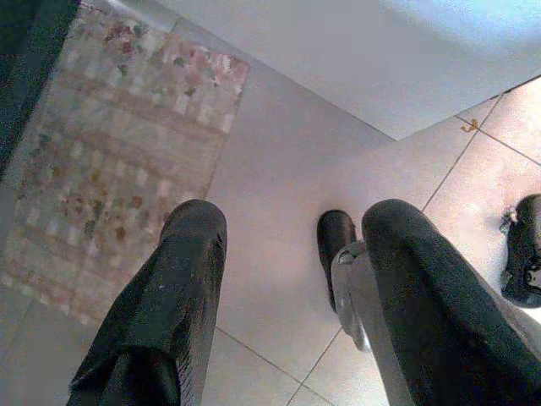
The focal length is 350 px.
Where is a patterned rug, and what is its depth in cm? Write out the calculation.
Position in the image: (128, 127)
Edge pixels: (59, 308), (165, 33)
Span in pixels = √((165 − 59)² + (308 − 33)²) = 295 px
Physical span ≈ 58.4 cm
Depth = focal length × physical span / span in pixels = 350 × 58.4 / 295 = 69.3 cm
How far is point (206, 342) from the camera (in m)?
0.076
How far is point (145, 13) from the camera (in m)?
0.625
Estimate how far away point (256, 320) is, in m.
0.648
